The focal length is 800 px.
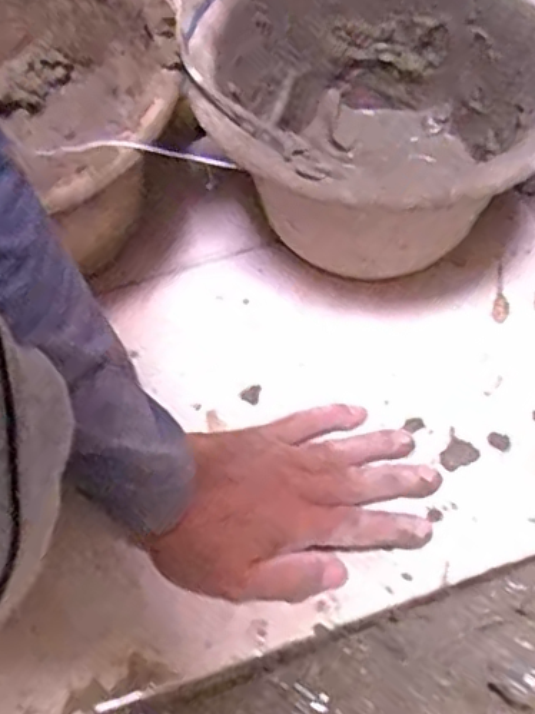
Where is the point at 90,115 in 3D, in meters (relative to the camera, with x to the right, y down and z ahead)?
(-0.143, -0.196, 0.629)

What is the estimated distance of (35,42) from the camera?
0.61 metres

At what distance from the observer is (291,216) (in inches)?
26.43

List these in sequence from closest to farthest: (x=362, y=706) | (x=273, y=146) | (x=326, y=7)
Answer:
(x=273, y=146) → (x=362, y=706) → (x=326, y=7)

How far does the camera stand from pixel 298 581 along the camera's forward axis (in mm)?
486

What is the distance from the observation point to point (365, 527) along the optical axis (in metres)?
0.49

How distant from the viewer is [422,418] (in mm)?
549

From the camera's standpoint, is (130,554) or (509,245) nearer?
(130,554)

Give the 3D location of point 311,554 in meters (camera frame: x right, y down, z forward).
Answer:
(0.026, 0.114, 0.487)

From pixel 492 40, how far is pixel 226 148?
233 mm

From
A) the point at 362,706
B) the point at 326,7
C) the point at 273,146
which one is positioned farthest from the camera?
the point at 326,7

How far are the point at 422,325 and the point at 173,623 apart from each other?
0.869 feet

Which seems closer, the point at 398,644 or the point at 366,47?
the point at 398,644

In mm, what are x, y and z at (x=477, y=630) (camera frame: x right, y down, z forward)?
(135, 173, 532)

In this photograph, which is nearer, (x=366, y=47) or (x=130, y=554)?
(x=130, y=554)

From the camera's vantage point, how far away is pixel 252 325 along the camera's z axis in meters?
0.60

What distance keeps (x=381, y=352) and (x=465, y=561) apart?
0.501 feet

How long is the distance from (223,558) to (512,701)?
0.20 metres

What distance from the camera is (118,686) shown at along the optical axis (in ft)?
1.58

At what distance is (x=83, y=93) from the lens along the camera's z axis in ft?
2.03

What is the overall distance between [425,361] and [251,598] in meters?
0.20

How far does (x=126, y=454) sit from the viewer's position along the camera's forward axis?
440 mm

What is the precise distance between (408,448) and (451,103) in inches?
11.10
